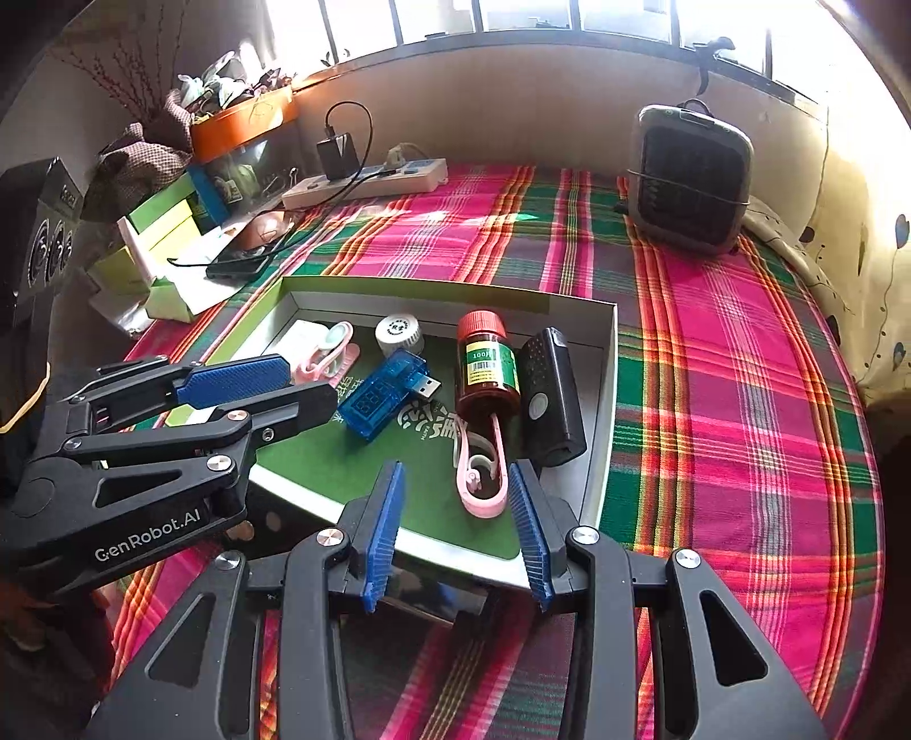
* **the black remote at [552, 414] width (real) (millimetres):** 27
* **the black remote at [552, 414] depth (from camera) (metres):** 0.149
